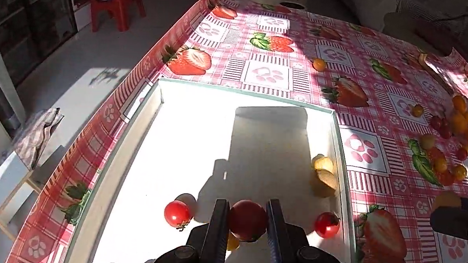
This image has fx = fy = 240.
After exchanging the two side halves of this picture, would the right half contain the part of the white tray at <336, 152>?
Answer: no
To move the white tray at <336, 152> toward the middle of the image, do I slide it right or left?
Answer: left
